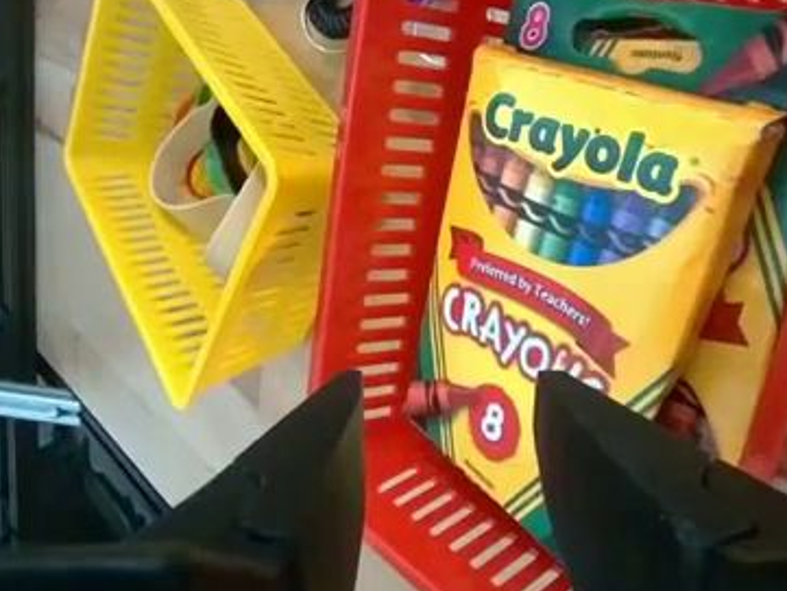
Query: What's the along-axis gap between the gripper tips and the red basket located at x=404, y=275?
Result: Around 8.6 centimeters forward.
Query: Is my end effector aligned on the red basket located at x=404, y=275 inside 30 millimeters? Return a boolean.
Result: True
